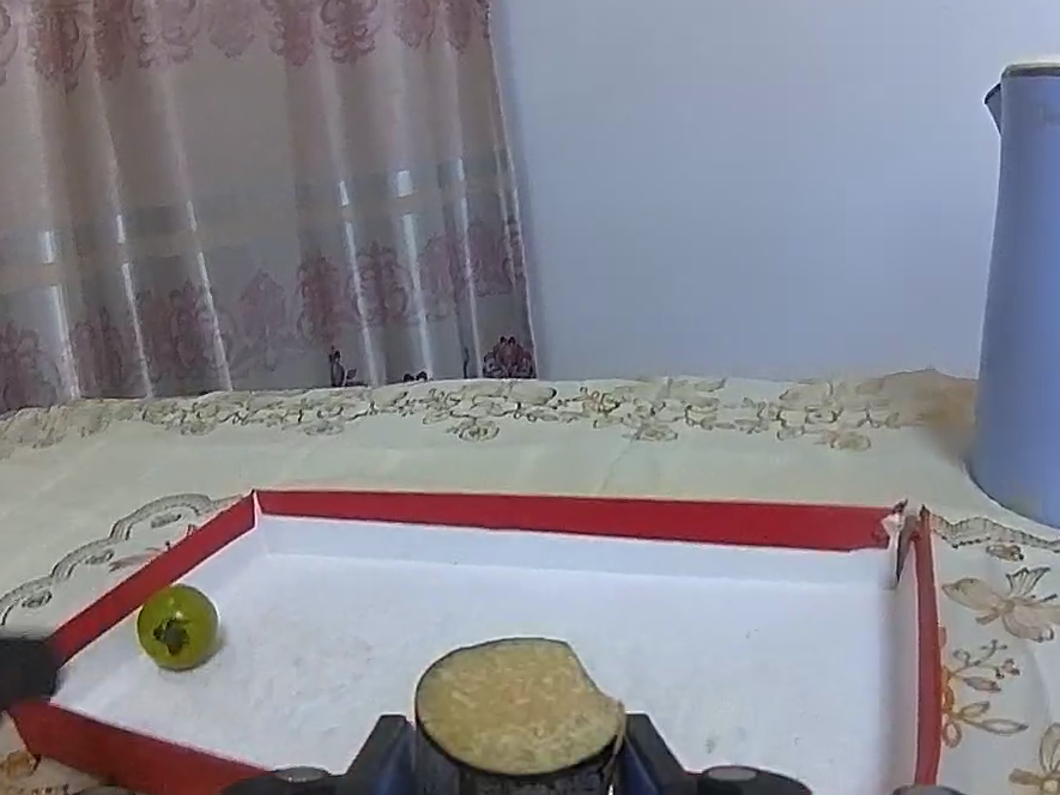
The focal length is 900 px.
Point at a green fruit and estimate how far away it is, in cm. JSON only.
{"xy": [176, 625], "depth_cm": 33.8}
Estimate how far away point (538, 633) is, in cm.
35.0
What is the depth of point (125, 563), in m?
0.461
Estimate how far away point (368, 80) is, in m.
1.198
